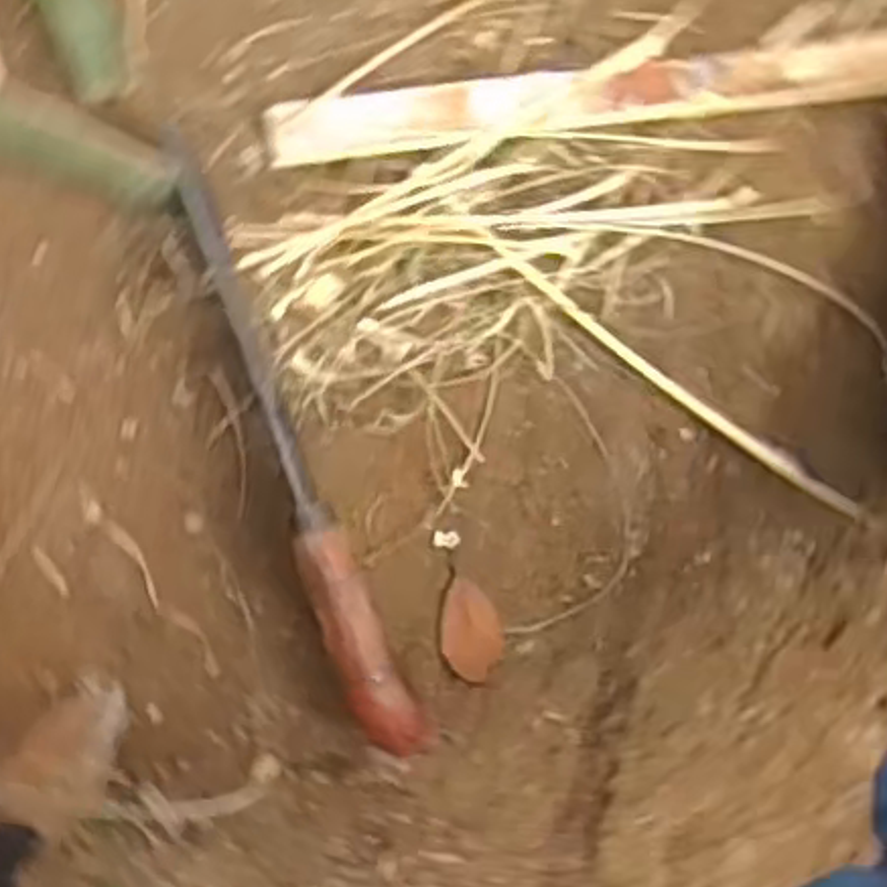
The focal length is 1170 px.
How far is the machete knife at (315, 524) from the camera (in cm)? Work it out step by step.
Opposite edges: (168, 149), (411, 756)
Physical size parallel to the image plane ~ 33.8 cm
Apparent size = sqrt((411 - 168)**2 + (756 - 149)**2) = 654 px
Distance from the camera = focal length * physical size / apparent size = 1170 * 33.8 / 654 = 60.5 cm
